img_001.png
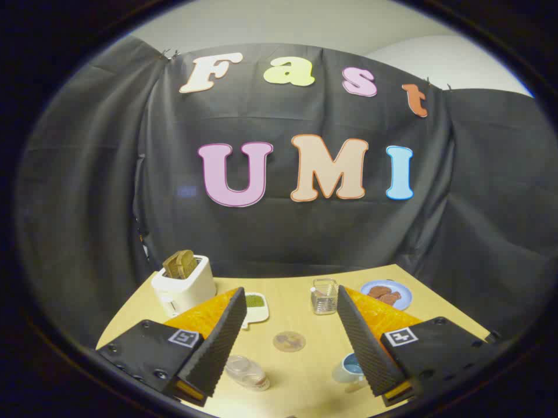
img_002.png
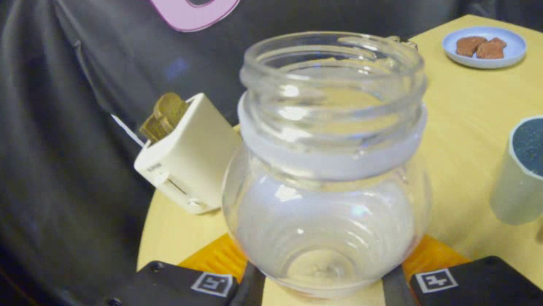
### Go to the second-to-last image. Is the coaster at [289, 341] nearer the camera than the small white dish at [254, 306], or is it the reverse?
The coaster.

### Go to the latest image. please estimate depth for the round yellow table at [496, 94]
About 24 cm.

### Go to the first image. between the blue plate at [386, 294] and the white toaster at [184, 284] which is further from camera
The blue plate.

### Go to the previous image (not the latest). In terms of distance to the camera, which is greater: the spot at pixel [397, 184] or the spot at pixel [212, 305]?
The spot at pixel [397, 184].

